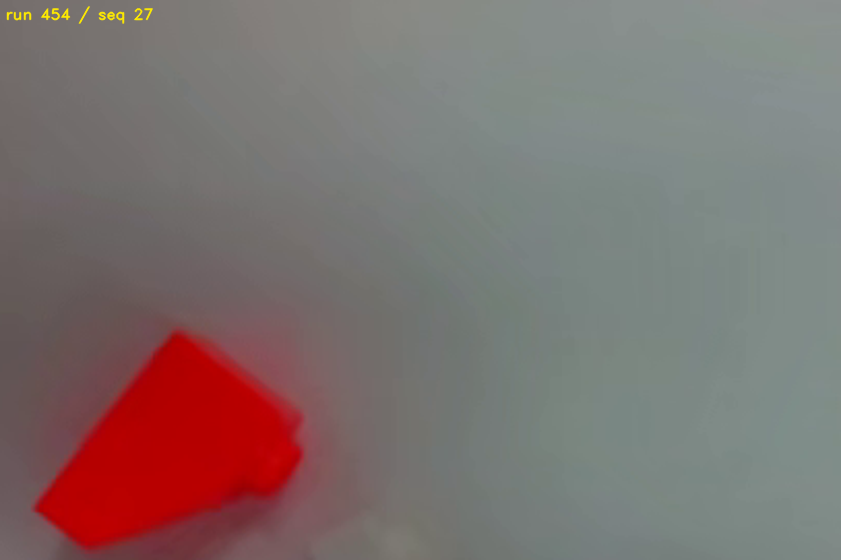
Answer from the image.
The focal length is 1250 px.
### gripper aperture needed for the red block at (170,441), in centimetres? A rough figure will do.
Approx. 2 cm.

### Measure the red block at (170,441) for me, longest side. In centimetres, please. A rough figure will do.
Approx. 3 cm.

